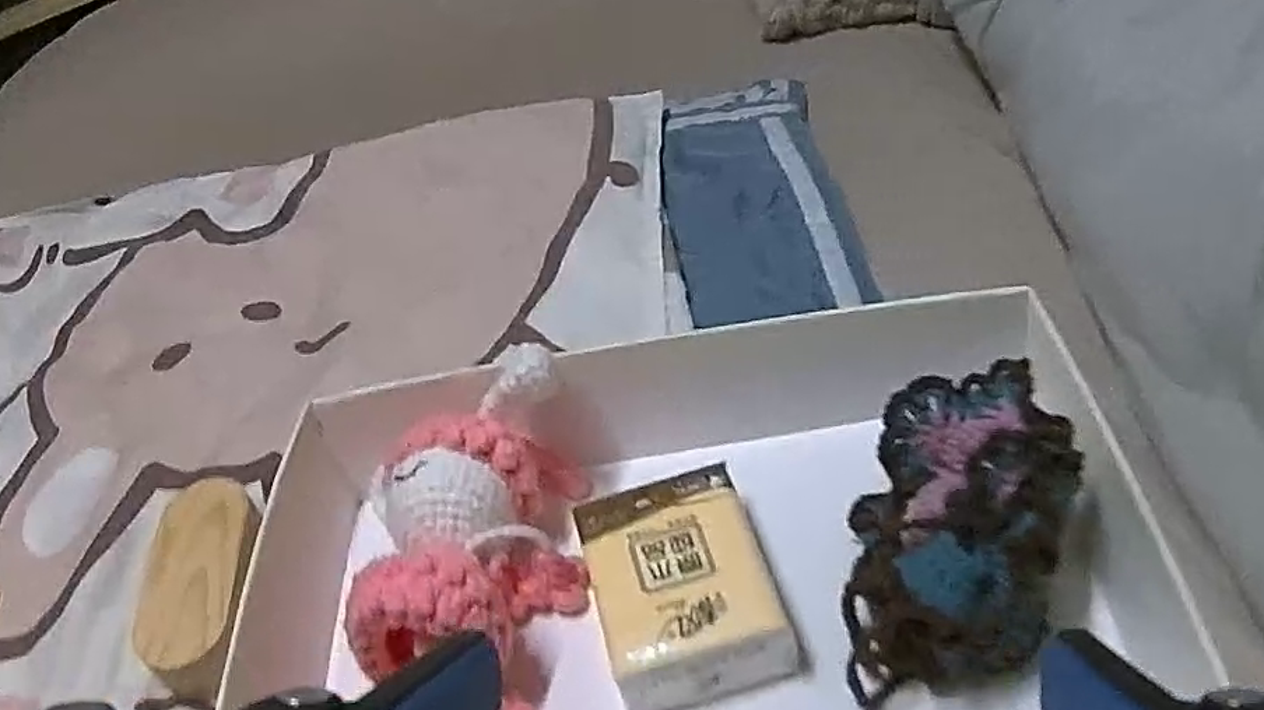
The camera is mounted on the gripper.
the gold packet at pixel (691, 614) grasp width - 5.3 cm.
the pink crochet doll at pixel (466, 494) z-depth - 32.0 cm.
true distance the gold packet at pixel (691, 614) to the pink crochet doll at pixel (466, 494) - 8.3 cm.
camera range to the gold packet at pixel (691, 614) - 30.0 cm.
